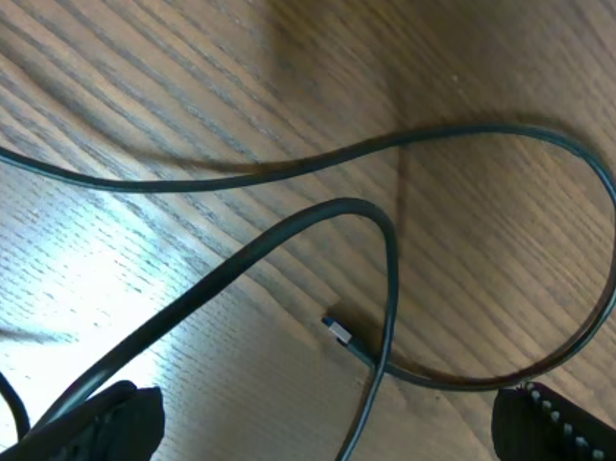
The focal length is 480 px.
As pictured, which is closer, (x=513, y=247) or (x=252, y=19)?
(x=252, y=19)

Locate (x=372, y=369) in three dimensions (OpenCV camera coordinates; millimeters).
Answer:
(33, 71, 240)

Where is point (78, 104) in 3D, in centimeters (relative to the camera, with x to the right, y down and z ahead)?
(-8.9, -4.9, 19.0)

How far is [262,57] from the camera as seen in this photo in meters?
0.193

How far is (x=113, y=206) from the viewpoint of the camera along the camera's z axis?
0.663 ft

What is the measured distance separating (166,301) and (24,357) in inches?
2.66

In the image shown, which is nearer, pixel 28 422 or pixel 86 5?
pixel 86 5

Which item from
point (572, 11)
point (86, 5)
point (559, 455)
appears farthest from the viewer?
point (572, 11)

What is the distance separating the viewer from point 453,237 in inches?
8.89

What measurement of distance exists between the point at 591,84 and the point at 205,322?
0.685 feet

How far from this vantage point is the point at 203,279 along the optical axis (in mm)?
216

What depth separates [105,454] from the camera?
8.2 centimetres

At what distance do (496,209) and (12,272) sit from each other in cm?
21.7

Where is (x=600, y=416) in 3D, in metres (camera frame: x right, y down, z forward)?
(0.174, 0.110, 0.271)

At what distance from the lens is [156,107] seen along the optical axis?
194 millimetres

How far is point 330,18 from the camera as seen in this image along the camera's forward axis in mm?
192

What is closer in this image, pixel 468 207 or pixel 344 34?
pixel 344 34

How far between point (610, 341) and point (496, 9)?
0.619 ft

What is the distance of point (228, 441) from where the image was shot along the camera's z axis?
9.53 inches

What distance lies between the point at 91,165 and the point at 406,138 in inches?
5.18

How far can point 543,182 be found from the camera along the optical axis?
224 millimetres

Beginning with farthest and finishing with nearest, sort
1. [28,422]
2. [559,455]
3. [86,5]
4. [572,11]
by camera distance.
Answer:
[28,422] → [572,11] → [86,5] → [559,455]

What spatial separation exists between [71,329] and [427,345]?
16.9cm
